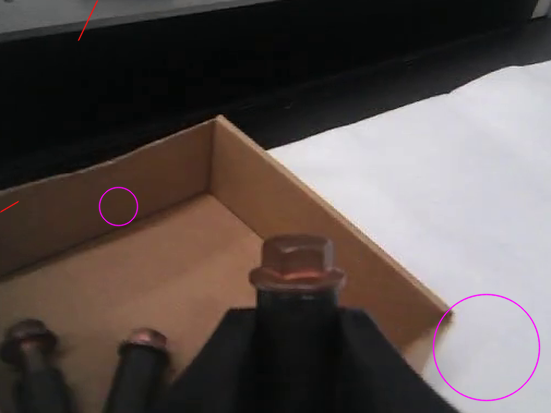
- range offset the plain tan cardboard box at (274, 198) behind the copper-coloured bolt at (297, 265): 14.8 cm
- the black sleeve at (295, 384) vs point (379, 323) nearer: the black sleeve at (295, 384)
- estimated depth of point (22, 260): 24.1 cm
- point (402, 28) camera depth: 48.6 cm
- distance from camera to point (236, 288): 25.5 cm
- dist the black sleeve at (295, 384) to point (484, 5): 54.8 cm
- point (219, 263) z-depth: 26.4 cm
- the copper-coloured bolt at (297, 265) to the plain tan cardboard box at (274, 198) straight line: 14.9 cm
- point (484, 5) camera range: 55.0 cm
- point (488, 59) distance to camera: 48.9 cm
